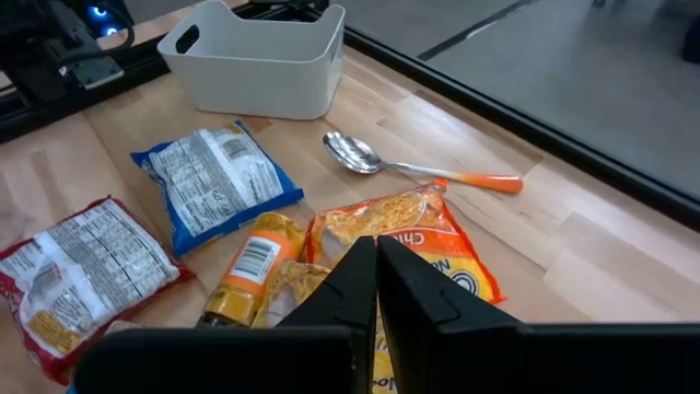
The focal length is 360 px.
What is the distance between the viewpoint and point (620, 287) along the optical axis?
28.3 cm

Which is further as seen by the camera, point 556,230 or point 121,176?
point 121,176

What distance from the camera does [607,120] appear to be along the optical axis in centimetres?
169.9

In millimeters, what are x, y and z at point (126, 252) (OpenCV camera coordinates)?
(-174, 46, 278)

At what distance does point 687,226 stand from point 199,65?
0.50 metres

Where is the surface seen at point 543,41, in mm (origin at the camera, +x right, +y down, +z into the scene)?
(1204, -943, 2177)

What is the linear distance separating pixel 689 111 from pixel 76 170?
2.40 meters

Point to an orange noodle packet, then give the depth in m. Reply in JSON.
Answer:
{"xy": [430, 234], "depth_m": 0.270}

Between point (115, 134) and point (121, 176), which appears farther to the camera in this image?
point (115, 134)

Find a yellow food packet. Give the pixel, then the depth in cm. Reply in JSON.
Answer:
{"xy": [292, 281], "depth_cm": 23.6}

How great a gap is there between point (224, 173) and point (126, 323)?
142 millimetres

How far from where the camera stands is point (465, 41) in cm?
221.6

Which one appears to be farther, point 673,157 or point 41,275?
point 673,157

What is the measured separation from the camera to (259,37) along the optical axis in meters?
0.47

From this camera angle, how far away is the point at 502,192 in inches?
13.65

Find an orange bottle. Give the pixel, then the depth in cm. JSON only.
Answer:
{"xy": [251, 269], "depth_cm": 25.3}

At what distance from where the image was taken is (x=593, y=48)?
82.82 inches

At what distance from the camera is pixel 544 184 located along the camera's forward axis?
350 mm

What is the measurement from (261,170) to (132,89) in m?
0.28

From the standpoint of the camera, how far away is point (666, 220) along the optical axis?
0.32 meters
